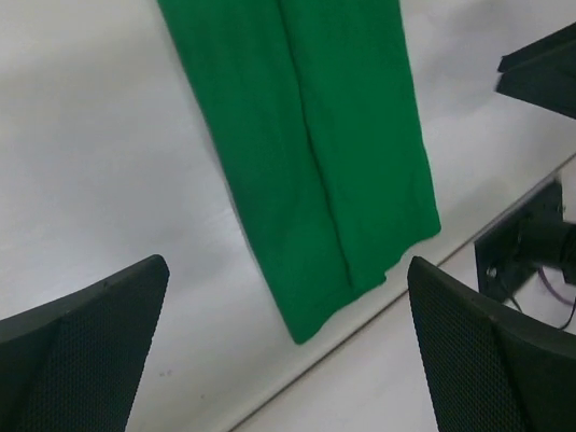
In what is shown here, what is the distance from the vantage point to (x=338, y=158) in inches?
13.43

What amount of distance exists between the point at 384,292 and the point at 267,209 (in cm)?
17.0

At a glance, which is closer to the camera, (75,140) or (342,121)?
(75,140)

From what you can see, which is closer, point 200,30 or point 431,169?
point 200,30

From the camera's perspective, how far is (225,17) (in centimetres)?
26.8

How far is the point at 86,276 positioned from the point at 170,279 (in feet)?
0.173

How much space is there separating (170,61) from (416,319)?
0.212 metres

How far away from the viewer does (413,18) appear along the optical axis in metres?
0.366

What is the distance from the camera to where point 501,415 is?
77 mm

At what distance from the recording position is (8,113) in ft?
0.727

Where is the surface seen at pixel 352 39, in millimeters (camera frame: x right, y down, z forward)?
(50, -137, 326)

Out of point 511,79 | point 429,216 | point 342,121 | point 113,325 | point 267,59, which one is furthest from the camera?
point 429,216

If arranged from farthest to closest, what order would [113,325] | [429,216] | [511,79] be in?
[429,216], [511,79], [113,325]

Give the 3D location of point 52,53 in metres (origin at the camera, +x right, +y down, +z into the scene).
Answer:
(-0.125, -0.086, 0.227)

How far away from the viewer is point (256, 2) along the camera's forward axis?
276 millimetres

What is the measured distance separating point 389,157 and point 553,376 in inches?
12.85

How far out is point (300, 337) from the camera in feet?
1.162

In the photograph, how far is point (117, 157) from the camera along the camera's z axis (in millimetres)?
255

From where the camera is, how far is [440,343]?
0.111m

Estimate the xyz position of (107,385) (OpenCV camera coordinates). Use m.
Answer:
(-0.045, 0.042, 0.106)

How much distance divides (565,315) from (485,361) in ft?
2.421

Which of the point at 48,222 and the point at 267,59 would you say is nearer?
the point at 48,222

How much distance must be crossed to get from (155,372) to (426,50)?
1.155ft
